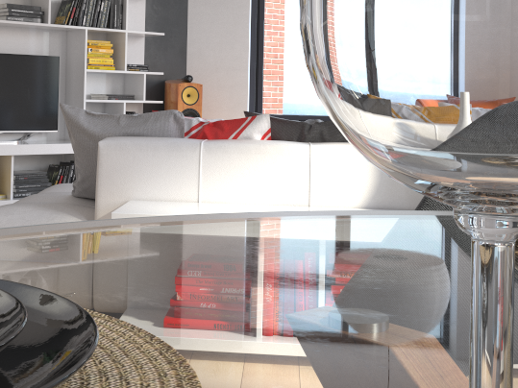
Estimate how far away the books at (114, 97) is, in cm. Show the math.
Edge pixels: (87, 96), (135, 97)
Physical size: about 41.1 cm
Apparent size = sqrt((135 - 87)^2 + (97 - 96)^2) = 48 px
Focal length: about 850 px
Depth = focal length * physical size / apparent size = 850 * 41.1 / 48 = 727.8 cm
